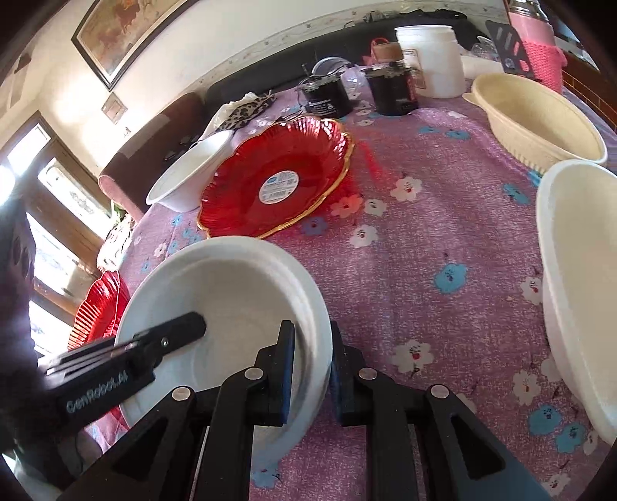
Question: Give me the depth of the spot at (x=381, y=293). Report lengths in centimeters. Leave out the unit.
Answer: 12.9

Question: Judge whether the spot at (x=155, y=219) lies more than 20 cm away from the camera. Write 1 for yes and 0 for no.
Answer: 1

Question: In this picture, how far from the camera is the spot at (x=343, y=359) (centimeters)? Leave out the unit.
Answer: 8.6

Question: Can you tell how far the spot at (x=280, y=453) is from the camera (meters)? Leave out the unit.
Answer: 0.069

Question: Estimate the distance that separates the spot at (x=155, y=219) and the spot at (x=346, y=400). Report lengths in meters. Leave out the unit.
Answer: 0.393

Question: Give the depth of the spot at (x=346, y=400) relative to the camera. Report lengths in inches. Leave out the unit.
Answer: 2.6

